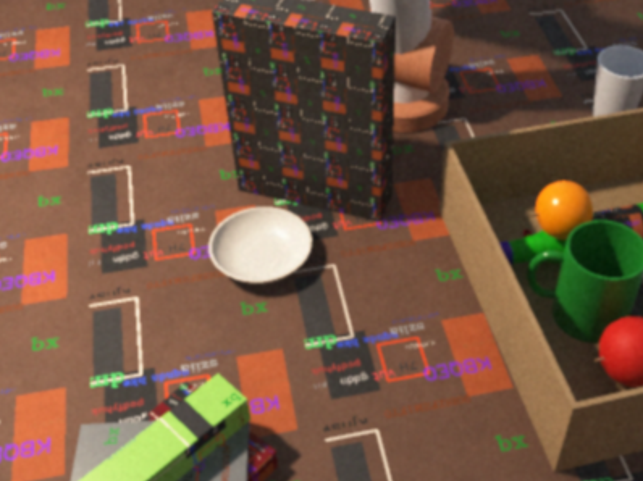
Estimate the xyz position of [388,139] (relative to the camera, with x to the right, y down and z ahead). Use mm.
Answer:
(84, -126, 1115)

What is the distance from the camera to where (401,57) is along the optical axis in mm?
1227

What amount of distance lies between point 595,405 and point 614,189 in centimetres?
45.0

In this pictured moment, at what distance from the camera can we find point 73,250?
3.832 feet

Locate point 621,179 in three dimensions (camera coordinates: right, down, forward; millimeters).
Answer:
(413, -84, 1214)

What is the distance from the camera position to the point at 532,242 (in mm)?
1079

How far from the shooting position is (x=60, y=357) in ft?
3.452

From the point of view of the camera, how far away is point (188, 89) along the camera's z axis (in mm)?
1393

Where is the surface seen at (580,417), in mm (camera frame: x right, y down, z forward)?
(249, 170, 848)

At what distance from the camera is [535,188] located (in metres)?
1.191

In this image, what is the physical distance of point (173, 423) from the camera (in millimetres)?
891

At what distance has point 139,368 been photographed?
1.036m

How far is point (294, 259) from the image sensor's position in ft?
3.712
